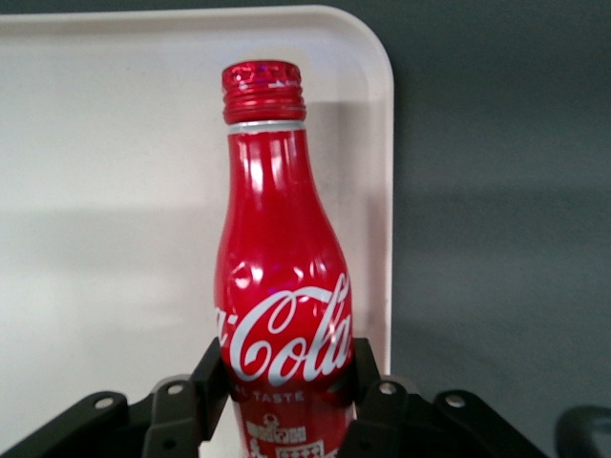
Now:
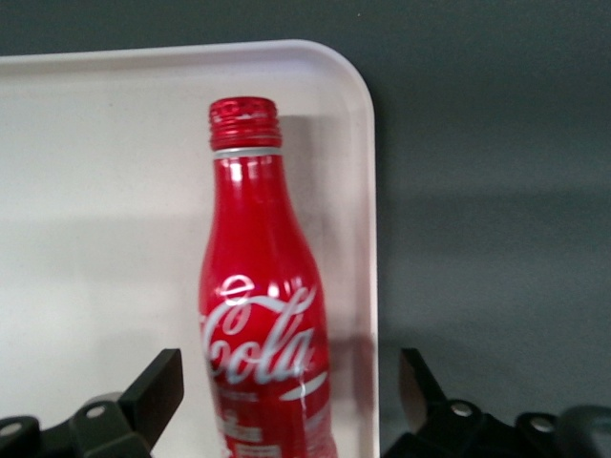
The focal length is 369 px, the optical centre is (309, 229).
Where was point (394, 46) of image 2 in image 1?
[413, 17]
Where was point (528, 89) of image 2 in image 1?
[543, 63]
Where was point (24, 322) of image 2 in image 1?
[37, 287]
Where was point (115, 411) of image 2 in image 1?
on the gripper
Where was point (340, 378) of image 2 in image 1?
hidden
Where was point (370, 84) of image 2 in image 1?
[388, 55]
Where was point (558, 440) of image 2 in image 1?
on the gripper
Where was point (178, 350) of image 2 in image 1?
on the gripper
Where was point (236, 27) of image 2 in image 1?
out of view
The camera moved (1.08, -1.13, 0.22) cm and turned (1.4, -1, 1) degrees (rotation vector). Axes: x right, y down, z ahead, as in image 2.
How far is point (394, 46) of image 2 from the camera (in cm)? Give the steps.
Same point in image 1: (413, 17)
Lens distortion: small
Without the rotation = (413, 17) rotated by (-1.4, 1, -1) degrees = (415, 26)
Shift in x = 415 - 394 = 21 px
Pixels from centre = 415 - 309 = 106 px
Depth = (focal length × move right - pixels from centre × move ahead) / shift = (369 × 1.08 - 106 × 0.22) / 21 = (398.52 - 23.32) / 21 = 375.2 / 21 = 17.9 cm
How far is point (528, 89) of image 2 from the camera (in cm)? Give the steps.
Same point in image 1: (543, 63)
Lens distortion: small
Without the rotation = (543, 63) rotated by (-1.4, 1, -1) degrees = (547, 68)
Shift in y = 68 - 89 = -21 px
Pixels from centre = 68 - 229 = -161 px
Depth = (focal length × move down - pixels from centre × move ahead) / shift = (369 × (-1.13) - (-161) × 0.22) / (-21) = (-416.97 - (-35.42)) / (-21) = -381.55 / (-21) = 18.2 cm
